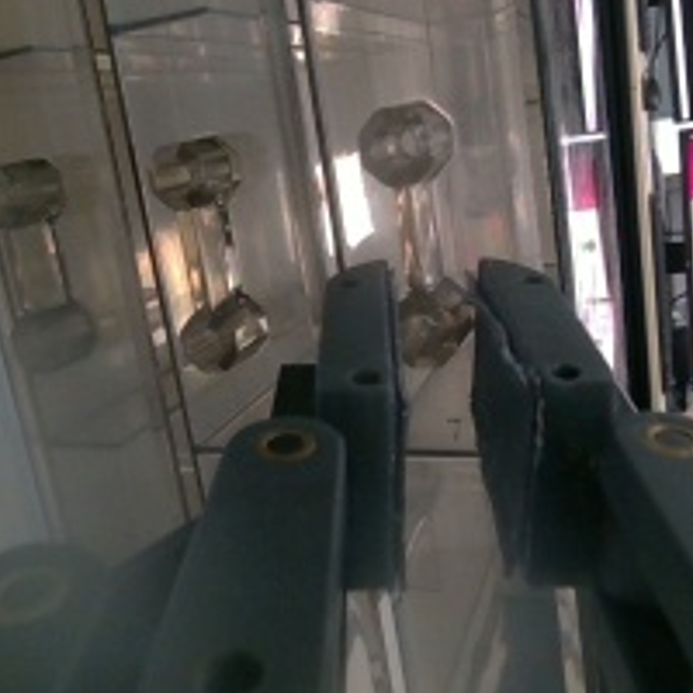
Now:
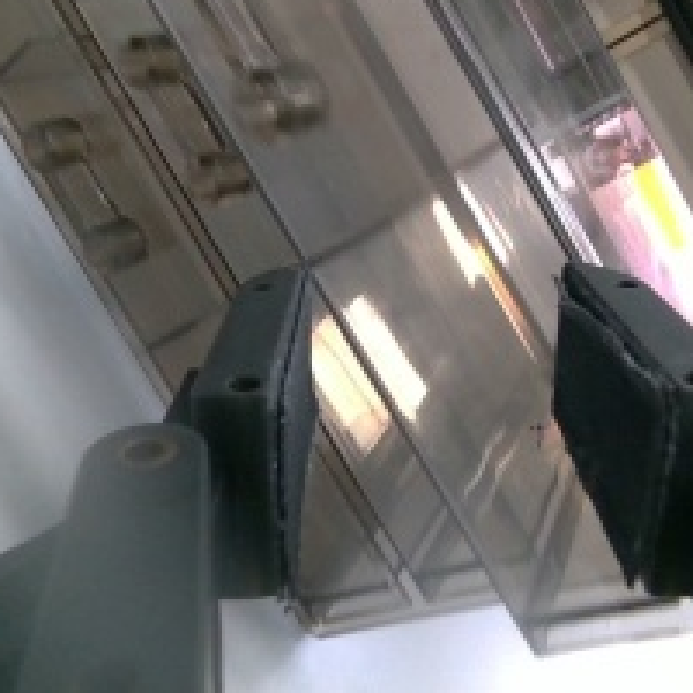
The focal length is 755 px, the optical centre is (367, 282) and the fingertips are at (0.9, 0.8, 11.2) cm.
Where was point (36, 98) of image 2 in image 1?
[13, 124]
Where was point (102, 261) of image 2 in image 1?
[30, 352]
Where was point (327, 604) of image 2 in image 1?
out of view
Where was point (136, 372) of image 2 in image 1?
[24, 489]
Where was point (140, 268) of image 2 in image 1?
[76, 369]
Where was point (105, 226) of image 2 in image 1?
[49, 312]
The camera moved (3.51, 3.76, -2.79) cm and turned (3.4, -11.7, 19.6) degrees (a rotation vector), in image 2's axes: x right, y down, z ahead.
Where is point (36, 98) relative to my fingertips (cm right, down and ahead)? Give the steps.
Same point in image 1: (13, 124)
Lens distortion: small
With the camera's turn undone = (13, 124) rotated by (-3.4, 11.7, -19.6) degrees = (164, 272)
Disparity in y = 272 - 98 = 174 px
Pixels from centre = 272 - 282 = -10 px
Depth = (focal length × move down - pixels from centre × move ahead) / disparity = (755 × 3.76 - (-10) × (-2.79)) / 174 = (2838.8 - 27.9) / 174 = 2810.9 / 174 = 16.2 cm
Right of the camera = (x - centre x) × depth / focal length = (36 - 367) × 16.2 / 755 = -7.1 cm
Down from the camera = (y - centre y) × depth / focal length = (98 - 282) × 16.2 / 755 = -3.9 cm
From the fingertips = (right, down, depth) - fingertips = (-7.1, -3.9, 16.2) - (0.9, 0.8, 11.2) = (-8.0, -4.7, 5.0) cm
Between the fingers? no
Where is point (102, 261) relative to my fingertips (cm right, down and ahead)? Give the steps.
Same point in image 1: (30, 352)
Lens distortion: small
With the camera's turn undone = (30, 352) rotated by (-3.4, 11.7, -19.6) degrees = (243, 470)
Disparity in y = 470 - 261 = 209 px
Pixels from centre = 470 - 282 = 188 px
Depth = (focal length × move down - pixels from centre × move ahead) / disparity = (755 × 3.76 - 188 × (-2.79)) / 209 = (2838.8 - (-524.52)) / 209 = 3363.32 / 209 = 16.1 cm
Right of the camera = (x - centre x) × depth / focal length = (102 - 367) × 16.1 / 755 = -5.7 cm
Down from the camera = (y - centre y) × depth / focal length = (261 - 282) × 16.1 / 755 = -0.4 cm
From the fingertips = (right, down, depth) - fingertips = (-5.7, -0.4, 16.1) - (0.9, 0.8, 11.2) = (-6.6, -1.2, 4.9) cm
Between the fingers? no
